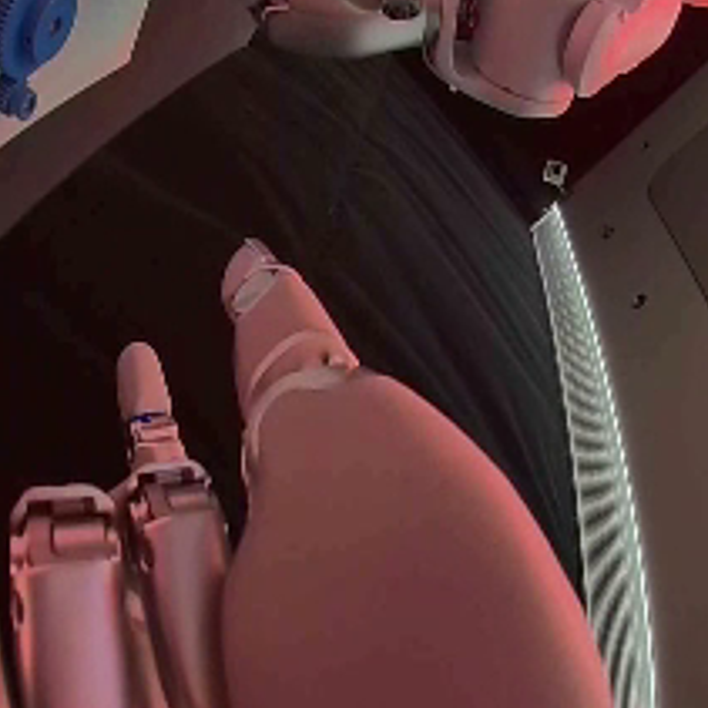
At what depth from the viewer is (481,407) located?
4.458 feet

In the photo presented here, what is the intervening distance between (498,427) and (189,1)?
1252mm

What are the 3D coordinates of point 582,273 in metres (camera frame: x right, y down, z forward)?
(1.325, -0.398, 2.508)

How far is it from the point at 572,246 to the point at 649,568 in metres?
1.785

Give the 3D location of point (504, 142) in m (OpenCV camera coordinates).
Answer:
(1.024, -1.134, 2.911)

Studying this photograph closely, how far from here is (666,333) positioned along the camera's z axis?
1803 millimetres

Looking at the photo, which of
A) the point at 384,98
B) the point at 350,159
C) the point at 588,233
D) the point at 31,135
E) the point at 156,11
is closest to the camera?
the point at 31,135

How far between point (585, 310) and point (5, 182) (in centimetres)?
252.9

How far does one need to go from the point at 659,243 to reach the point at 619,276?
258 millimetres

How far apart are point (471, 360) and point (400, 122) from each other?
41.24 inches

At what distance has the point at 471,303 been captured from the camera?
1628 mm

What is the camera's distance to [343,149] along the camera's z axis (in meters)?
1.398

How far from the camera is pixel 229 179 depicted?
2.893ft

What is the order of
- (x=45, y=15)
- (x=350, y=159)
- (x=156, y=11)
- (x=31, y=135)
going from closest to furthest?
(x=45, y=15) → (x=31, y=135) → (x=156, y=11) → (x=350, y=159)

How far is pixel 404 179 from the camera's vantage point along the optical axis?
167.9 cm

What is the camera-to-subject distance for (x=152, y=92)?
0.470 metres

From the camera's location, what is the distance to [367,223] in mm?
1282

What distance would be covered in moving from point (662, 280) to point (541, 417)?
0.923m

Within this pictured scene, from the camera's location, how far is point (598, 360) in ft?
6.717

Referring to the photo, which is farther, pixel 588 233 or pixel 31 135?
pixel 588 233

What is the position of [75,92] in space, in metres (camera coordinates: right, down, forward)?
(-0.203, -0.171, 0.288)

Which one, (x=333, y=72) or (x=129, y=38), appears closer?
(x=129, y=38)

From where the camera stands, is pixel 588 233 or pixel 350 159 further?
pixel 588 233
